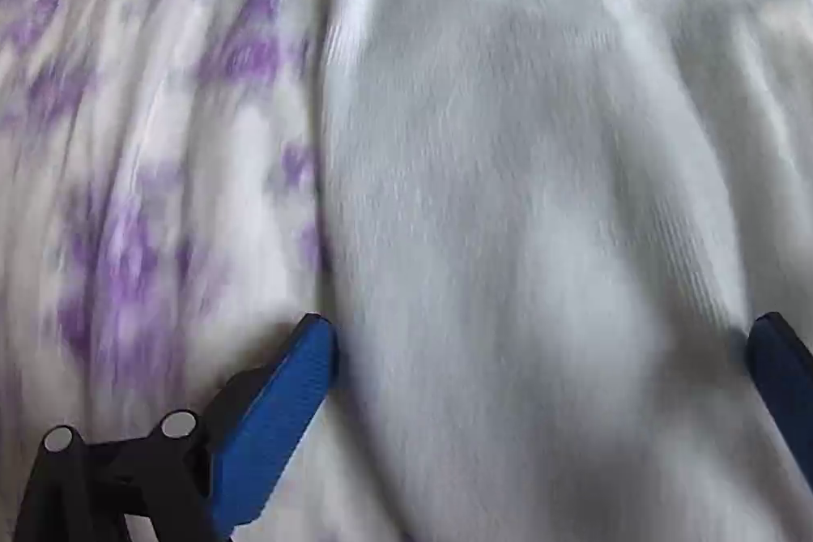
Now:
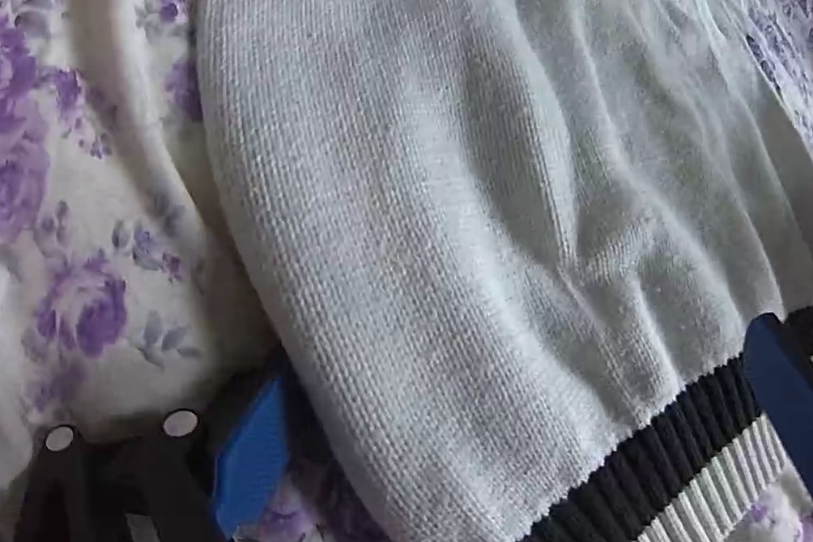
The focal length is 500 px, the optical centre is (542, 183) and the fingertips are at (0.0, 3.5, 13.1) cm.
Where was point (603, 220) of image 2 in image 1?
[793, 313]
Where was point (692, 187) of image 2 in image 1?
out of view
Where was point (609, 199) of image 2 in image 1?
[800, 283]
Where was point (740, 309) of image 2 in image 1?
out of view
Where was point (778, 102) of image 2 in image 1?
out of view
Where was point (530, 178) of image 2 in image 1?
[698, 280]
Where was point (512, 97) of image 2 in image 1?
[671, 186]
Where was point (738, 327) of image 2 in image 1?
out of view
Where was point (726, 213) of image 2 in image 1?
out of view
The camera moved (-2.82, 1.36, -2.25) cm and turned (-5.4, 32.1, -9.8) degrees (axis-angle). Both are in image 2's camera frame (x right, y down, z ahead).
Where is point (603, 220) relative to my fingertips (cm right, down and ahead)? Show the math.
Same point in image 1: (793, 313)
Lens distortion: too large to triangulate
Estimated depth: about 14.9 cm
Right of the camera = (x - centre x) * depth / focal length = (603 - 542) * 14.9 / 500 = 1.8 cm
Down from the camera = (y - centre y) * depth / focal length = (220 - 183) * 14.9 / 500 = 1.1 cm
From the fingertips = (right, down, depth) - fingertips = (1.8, 1.1, 14.9) - (0.0, 3.5, 13.1) = (1.8, -2.4, 1.8) cm
Between the fingers? no
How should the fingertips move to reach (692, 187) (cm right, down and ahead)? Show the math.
Same point in image 1: out of view, so can't triangulate
Estimated depth: about 18.7 cm
Right of the camera: about 5.8 cm
Down from the camera: about 0.2 cm
From the fingertips = (right, down, depth) - fingertips = (5.8, 0.2, 18.7) - (0.0, 3.5, 13.1) = (5.8, -3.3, 5.6) cm
Between the fingers? no
